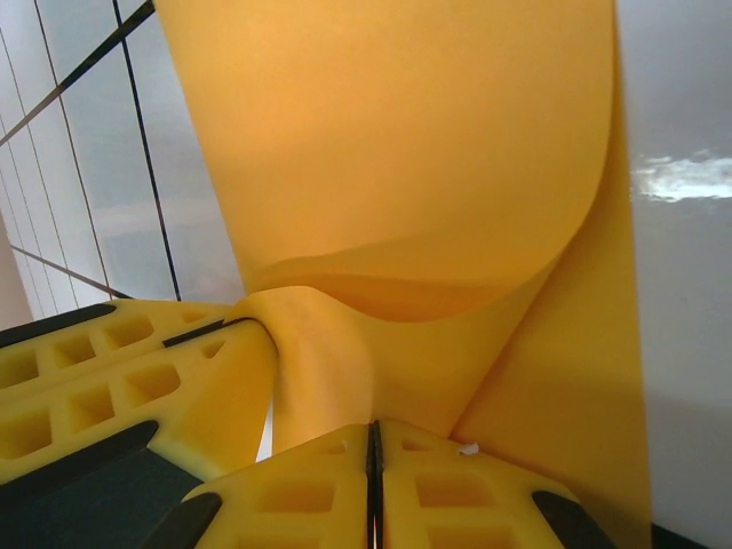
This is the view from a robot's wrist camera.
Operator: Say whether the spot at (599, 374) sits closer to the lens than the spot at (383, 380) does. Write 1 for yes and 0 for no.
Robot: 1
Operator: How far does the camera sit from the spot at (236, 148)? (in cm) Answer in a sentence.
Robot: The z-distance from the camera to the spot at (236, 148) is 11.0cm.
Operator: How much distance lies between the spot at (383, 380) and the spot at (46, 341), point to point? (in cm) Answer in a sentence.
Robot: Measured point to point, the spot at (383, 380) and the spot at (46, 341) are 7.9cm apart.
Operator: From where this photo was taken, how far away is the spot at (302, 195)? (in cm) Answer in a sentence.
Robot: The spot at (302, 195) has a depth from the camera of 9.5cm.
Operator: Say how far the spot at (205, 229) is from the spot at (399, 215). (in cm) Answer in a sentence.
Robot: The straight-line distance between the spot at (205, 229) and the spot at (399, 215) is 7.9cm.
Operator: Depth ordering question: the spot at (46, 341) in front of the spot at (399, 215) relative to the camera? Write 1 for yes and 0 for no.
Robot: 0
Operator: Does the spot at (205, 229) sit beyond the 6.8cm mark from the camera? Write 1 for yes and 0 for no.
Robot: 1
